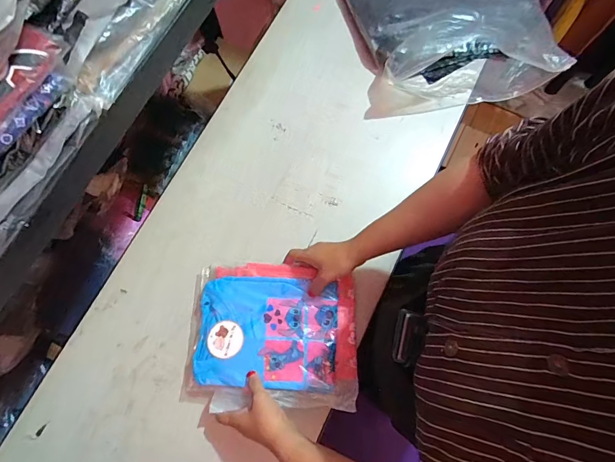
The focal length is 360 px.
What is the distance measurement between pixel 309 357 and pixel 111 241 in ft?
2.330

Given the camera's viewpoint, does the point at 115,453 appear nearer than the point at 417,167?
Yes

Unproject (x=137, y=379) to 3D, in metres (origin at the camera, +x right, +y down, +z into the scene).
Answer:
(-0.286, 0.248, 0.608)

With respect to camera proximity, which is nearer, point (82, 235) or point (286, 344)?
point (286, 344)

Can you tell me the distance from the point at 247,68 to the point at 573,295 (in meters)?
0.663

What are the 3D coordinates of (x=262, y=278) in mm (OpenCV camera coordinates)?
(-77, 81, 618)

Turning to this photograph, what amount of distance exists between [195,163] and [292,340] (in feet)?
1.234

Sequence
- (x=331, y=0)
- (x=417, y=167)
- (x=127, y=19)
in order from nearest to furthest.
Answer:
(x=127, y=19) < (x=417, y=167) < (x=331, y=0)

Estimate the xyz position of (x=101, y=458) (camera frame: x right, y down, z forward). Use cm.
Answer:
(-32.4, 35.7, 56.9)

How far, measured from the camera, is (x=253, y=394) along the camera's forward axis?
20.58 inches

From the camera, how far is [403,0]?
74.1cm

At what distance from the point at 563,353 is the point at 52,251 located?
1055 mm

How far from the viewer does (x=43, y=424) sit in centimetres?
59.2

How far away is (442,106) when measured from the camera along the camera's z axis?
72.4 cm

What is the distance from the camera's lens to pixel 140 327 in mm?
629

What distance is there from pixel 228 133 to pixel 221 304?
326mm

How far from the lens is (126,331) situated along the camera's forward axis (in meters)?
0.625

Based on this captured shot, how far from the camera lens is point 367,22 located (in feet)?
2.418

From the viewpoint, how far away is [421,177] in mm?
702

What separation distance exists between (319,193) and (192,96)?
72.5 centimetres

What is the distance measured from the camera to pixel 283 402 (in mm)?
562

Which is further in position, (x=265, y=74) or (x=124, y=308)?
(x=265, y=74)

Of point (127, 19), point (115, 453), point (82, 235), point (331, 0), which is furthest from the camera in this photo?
point (82, 235)
